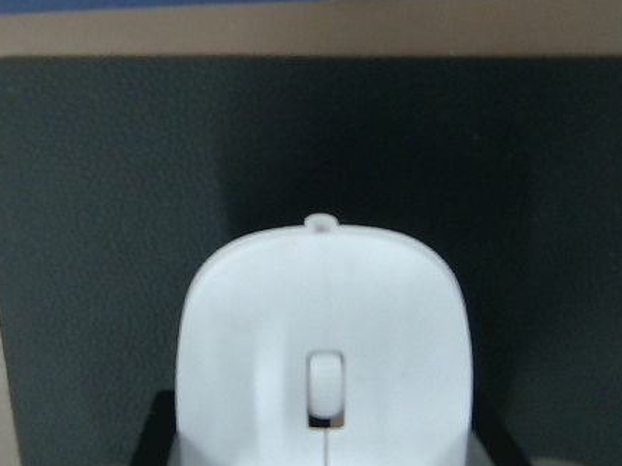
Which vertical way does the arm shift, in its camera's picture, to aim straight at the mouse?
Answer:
up
